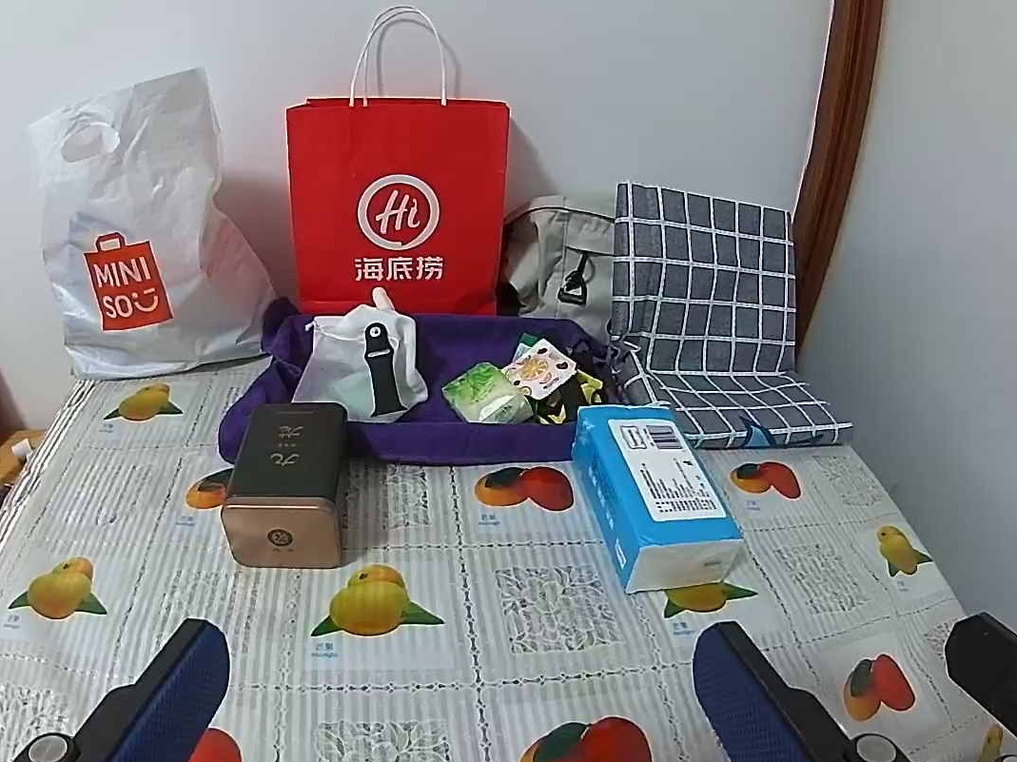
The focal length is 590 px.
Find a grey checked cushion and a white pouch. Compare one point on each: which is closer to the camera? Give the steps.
Grey checked cushion: at (710, 297), depth ≈ 61.4 cm
White pouch: at (358, 368), depth ≈ 53.9 cm
Depths: 53.9 < 61.4
Closer to the camera: white pouch
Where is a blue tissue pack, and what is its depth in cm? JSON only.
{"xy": [653, 497], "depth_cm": 41.0}
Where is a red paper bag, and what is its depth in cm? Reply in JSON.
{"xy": [398, 202], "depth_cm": 56.5}
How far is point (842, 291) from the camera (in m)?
0.706
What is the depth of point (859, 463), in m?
0.564
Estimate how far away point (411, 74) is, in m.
0.572
